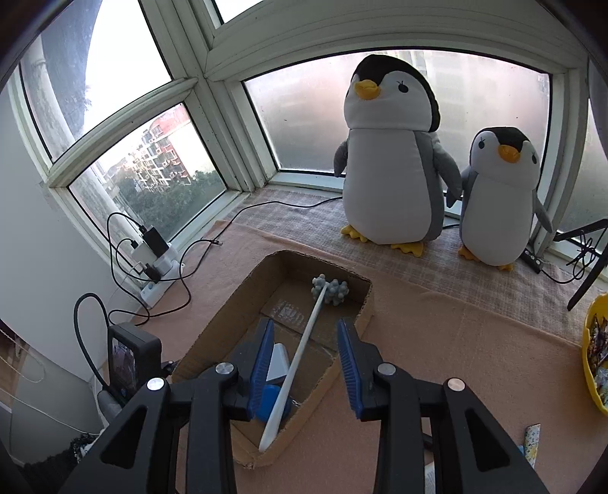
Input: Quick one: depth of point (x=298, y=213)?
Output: 51.9 centimetres.
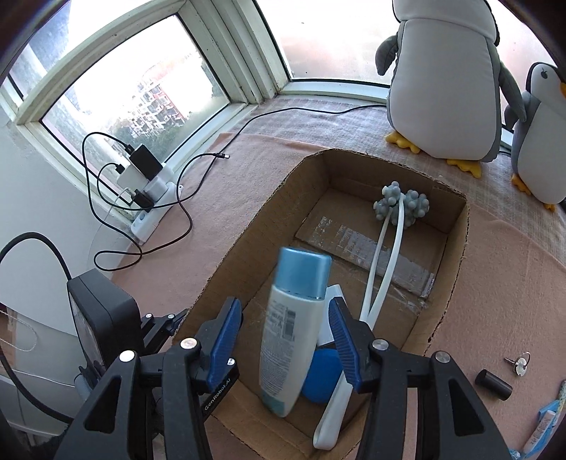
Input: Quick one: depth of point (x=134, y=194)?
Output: 31.9 centimetres.
